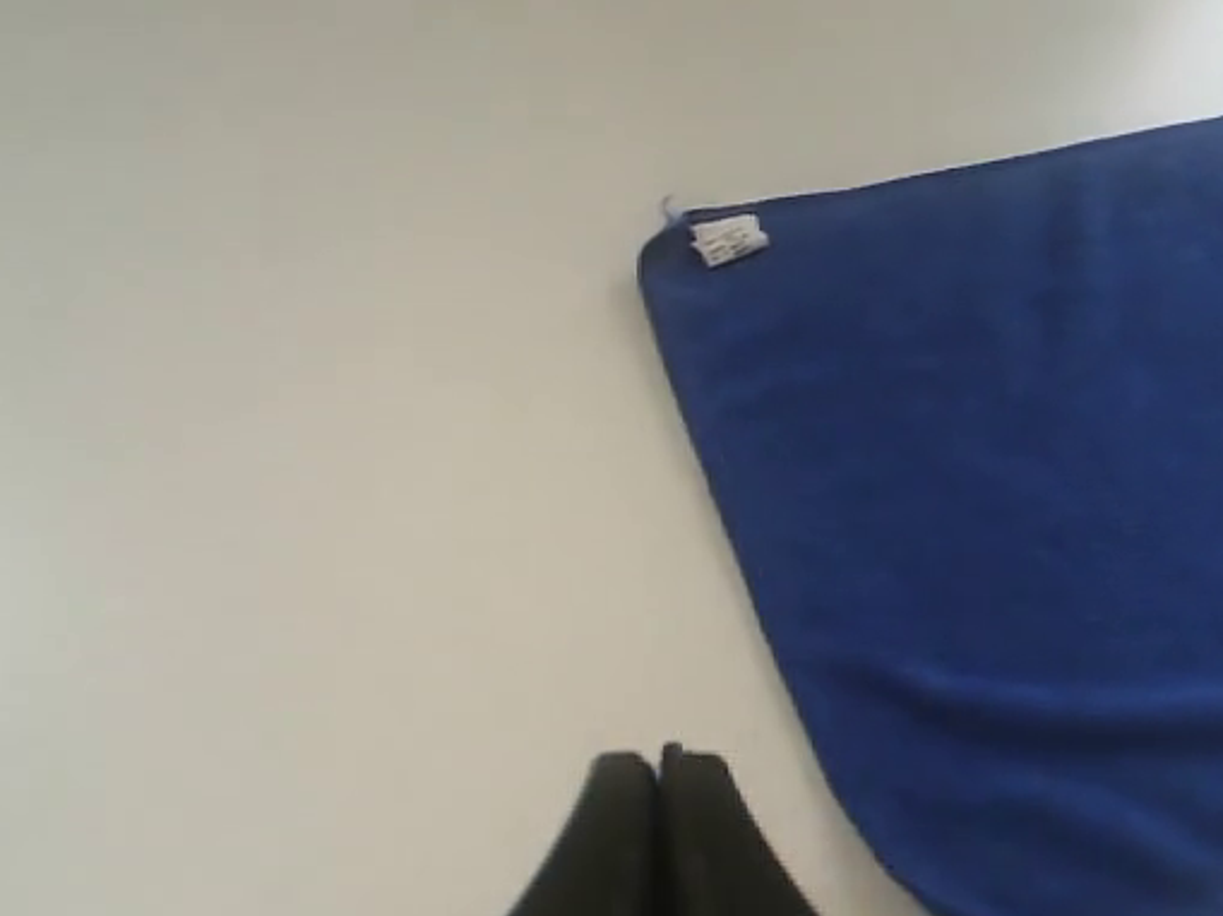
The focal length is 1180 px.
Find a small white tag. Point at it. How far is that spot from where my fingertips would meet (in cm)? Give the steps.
Where the fingertips would meet: pixel (655, 838), depth ≈ 12.0 cm
Small white tag: pixel (731, 239), depth ≈ 45.7 cm
Forward = object depth − fingertip depth = 45.7 − 12.0 = 33.7 cm
Right of the fingertips ≈ 3.4 cm
Down from the fingertips ≈ -14.2 cm
Straight-line distance = √(forward² + right² + down²) = √(33.7² + 3.4² + (-14.2)²) = 36.7 cm
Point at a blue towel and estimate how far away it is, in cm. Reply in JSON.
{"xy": [1053, 426], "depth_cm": 41.6}
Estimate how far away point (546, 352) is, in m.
0.428
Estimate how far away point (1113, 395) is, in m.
0.421
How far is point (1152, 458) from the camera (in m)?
0.409
